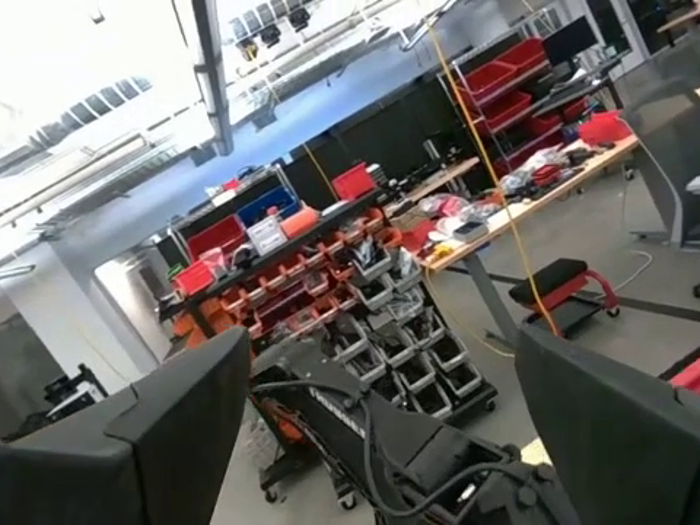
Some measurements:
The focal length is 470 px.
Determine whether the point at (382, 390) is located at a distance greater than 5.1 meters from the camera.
no
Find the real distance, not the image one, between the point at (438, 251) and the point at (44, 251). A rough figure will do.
4.3 meters
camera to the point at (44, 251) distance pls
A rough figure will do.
4.7 meters
